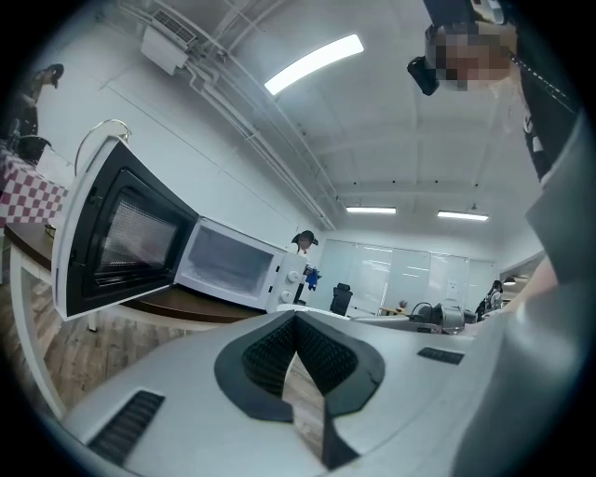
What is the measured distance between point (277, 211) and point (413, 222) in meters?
3.969

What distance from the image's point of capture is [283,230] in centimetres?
356.9

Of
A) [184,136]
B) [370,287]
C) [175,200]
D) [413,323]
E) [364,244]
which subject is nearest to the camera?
[413,323]

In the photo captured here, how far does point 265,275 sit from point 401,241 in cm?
434.2

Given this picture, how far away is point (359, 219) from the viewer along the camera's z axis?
176.07 inches

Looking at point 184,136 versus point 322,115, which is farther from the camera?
point 322,115

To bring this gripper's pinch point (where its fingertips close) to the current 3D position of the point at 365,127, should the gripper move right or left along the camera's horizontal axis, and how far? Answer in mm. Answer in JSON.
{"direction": "right", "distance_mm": 1293}

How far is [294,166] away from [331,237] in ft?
8.685

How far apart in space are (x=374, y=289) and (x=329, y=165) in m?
3.549

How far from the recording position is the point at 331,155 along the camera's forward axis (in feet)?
10.018

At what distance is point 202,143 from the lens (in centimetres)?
181.0

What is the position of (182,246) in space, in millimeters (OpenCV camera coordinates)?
(-356, 25, 361)

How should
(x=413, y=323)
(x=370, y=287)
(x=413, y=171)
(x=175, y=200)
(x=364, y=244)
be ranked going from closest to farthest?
(x=413, y=323)
(x=175, y=200)
(x=413, y=171)
(x=370, y=287)
(x=364, y=244)

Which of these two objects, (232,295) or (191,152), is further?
(191,152)

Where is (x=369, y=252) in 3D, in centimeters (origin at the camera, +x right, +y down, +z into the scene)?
(210.2, 41.2, 393.5)

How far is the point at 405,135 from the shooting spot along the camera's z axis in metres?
1.972

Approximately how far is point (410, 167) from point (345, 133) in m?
1.702

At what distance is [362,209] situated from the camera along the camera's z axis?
3.286m

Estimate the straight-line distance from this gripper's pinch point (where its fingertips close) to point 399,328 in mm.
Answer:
124

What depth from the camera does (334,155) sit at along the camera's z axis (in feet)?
9.958

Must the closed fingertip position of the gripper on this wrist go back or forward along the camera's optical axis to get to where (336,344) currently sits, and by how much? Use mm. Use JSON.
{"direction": "back", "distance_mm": 49}

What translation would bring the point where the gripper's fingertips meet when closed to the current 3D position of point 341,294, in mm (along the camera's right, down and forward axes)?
(943, 1217, 2844)

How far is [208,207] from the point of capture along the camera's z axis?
211.5cm

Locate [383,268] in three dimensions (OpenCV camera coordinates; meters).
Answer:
(2.367, 0.859, 3.560)

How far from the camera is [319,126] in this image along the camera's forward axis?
246.0cm

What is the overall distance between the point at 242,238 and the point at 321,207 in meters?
3.952

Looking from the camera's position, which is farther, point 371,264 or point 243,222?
point 371,264
